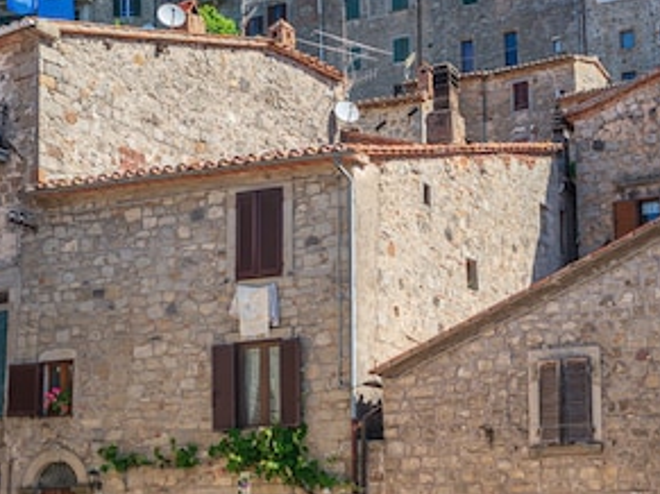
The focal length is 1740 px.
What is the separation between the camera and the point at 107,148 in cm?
3039

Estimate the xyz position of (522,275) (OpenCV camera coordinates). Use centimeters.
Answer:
(344, 50, 3115)

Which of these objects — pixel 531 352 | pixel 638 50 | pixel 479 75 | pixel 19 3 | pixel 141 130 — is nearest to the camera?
pixel 531 352

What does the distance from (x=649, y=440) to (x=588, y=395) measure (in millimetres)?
1063

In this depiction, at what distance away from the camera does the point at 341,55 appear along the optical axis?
57.5 meters

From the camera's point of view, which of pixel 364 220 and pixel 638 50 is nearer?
pixel 364 220

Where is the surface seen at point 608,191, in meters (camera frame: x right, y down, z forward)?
(5.24, -1.04, 32.71)

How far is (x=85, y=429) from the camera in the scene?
28.2 meters

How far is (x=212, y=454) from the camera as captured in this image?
1060 inches

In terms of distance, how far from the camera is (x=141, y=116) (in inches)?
1220

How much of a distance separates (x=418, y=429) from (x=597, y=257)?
3.63 meters

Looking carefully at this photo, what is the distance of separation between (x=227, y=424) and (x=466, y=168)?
248 inches

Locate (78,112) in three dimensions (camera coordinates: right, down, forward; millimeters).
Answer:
(-4330, -2322, 29996)

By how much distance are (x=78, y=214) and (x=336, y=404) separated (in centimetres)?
583

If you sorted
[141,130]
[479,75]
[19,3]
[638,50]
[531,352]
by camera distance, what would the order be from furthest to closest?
[19,3] > [638,50] > [479,75] > [141,130] > [531,352]

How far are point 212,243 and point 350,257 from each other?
8.17 ft

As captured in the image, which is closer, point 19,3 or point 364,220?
point 364,220

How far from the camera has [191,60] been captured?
31793 millimetres

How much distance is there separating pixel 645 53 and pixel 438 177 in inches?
1021

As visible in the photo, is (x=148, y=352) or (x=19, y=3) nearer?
(x=148, y=352)

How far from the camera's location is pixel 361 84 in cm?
5751

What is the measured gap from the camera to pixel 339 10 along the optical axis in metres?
58.7

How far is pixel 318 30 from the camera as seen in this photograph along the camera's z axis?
58543mm
